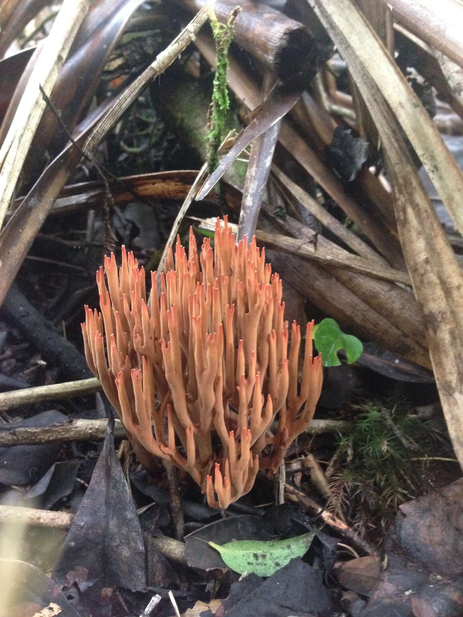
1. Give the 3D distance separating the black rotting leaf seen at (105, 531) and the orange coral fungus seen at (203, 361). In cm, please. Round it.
approx 8 cm
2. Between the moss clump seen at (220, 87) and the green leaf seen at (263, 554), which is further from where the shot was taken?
The moss clump is further.
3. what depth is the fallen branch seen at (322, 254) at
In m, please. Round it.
Its depth is about 0.39 m.
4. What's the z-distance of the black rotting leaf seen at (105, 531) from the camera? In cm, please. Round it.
Roughly 32 cm.
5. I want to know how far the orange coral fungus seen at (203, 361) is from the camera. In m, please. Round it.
0.30 m or so.
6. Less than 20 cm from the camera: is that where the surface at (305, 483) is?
no
